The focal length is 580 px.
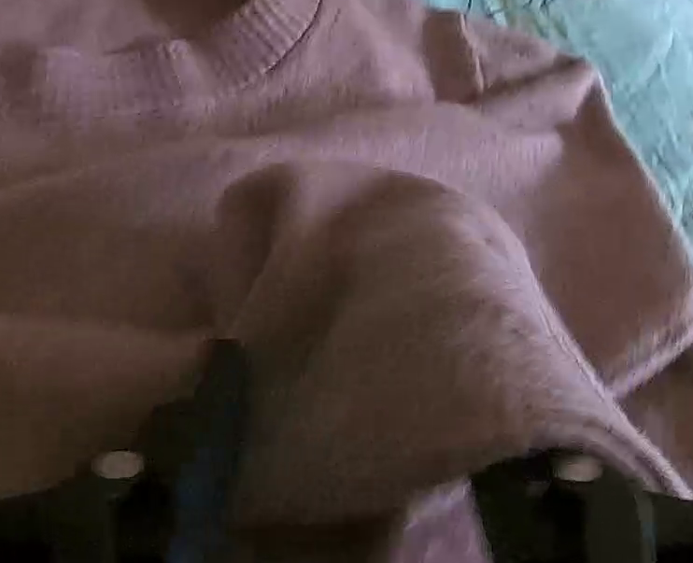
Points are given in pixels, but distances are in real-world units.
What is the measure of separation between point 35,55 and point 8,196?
7.1cm

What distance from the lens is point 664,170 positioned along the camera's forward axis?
0.321 m

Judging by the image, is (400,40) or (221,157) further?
(400,40)

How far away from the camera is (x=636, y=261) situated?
0.238 m

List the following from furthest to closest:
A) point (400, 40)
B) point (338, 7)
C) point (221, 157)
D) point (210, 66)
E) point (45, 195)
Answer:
point (400, 40), point (338, 7), point (210, 66), point (221, 157), point (45, 195)

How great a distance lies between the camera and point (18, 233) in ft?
0.480

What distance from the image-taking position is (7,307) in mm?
139

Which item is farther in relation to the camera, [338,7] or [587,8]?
[587,8]

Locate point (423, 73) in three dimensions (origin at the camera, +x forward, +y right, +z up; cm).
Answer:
(27.2, 3.9, 10.3)

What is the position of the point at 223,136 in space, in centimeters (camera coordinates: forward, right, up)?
(20.2, -4.5, 5.2)

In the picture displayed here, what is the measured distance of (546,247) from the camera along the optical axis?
0.245 meters

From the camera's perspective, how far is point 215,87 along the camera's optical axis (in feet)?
0.700

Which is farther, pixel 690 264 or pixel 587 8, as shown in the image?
pixel 587 8

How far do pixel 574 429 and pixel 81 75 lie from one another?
0.648 feet

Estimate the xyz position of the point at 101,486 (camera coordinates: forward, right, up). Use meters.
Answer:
(0.072, -0.034, -0.029)

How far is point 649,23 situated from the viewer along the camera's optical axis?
394 millimetres

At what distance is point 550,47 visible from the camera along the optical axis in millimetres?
316

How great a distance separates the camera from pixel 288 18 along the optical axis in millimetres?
223

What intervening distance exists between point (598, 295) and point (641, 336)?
26 mm

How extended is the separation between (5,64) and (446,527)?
220 mm

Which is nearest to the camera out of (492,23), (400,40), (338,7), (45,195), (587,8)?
(45,195)

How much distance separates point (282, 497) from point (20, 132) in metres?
0.152

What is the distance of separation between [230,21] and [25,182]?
0.355ft
